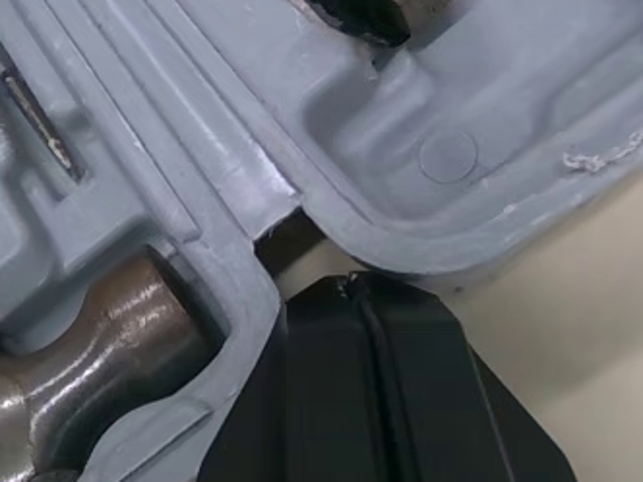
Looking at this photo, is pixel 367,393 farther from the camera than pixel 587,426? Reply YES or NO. NO
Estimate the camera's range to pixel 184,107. 10.3 cm
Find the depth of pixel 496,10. 11.4 cm
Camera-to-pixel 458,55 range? 11.4 cm
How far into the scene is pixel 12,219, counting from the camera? 10.5 cm
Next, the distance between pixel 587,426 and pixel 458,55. 5.6 cm
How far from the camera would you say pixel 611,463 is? 10.1 cm
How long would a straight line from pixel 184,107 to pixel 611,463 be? 7.3 cm
